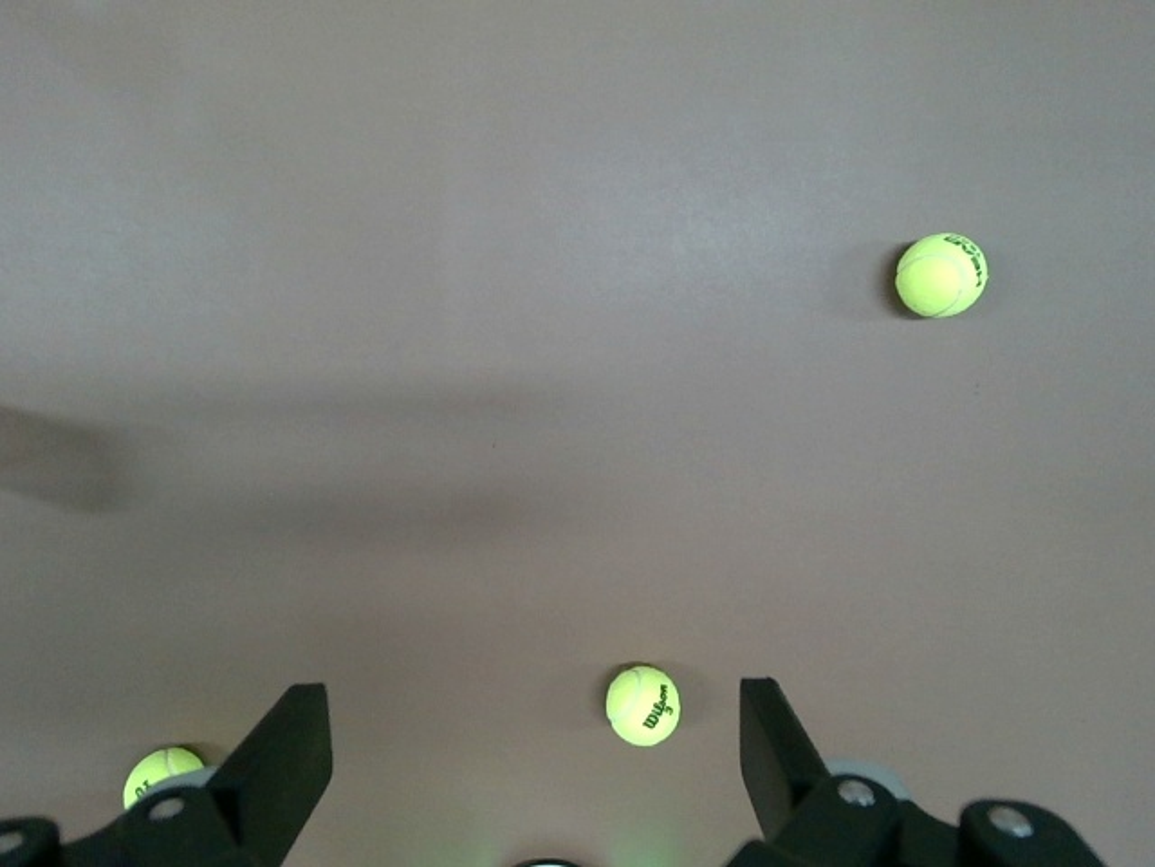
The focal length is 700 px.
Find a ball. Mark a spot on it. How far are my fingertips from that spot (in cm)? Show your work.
Where the fingertips would meet: at (535, 690), depth ≈ 16.4 cm
Ball: at (643, 705), depth ≈ 61.8 cm
Ahead = object depth − fingertip depth = 61.8 − 16.4 = 45.4 cm
Right of the fingertips ≈ 6.5 cm
Down from the fingertips ≈ 17.9 cm
Total distance = √(ahead² + right² + down²) = √(45.4² + 6.5² + 17.9²) = 49.2 cm
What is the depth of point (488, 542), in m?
0.644
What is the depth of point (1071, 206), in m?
0.578
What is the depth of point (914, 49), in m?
0.556
